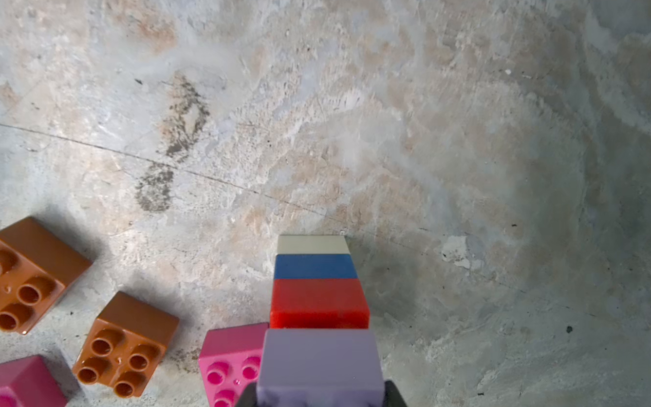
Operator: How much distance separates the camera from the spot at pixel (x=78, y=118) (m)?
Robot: approx. 0.128 m
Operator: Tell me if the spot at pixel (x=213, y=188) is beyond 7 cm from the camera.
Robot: yes
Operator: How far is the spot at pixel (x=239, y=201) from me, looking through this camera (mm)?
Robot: approx. 145 mm
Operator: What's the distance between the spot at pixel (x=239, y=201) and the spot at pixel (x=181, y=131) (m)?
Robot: approx. 0.036 m
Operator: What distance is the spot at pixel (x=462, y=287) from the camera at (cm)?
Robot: approx. 17.2 cm
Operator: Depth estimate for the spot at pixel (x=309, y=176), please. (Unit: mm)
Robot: approx. 145 mm
